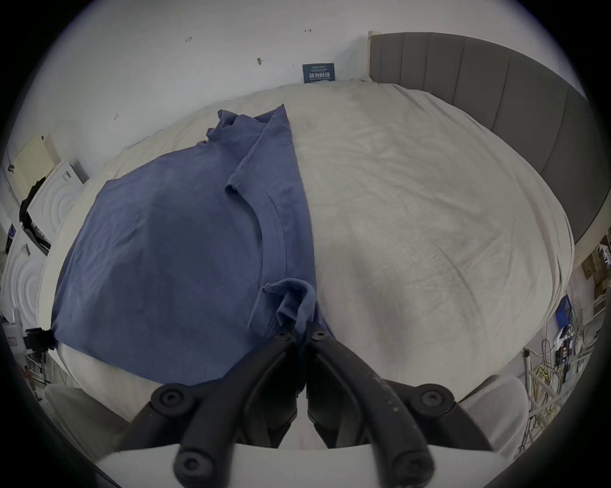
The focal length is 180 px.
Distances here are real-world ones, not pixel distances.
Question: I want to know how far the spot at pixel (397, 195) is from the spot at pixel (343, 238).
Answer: 84 mm

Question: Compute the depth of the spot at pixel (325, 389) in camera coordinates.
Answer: 64 mm

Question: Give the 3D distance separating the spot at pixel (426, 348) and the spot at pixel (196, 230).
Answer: 233 mm

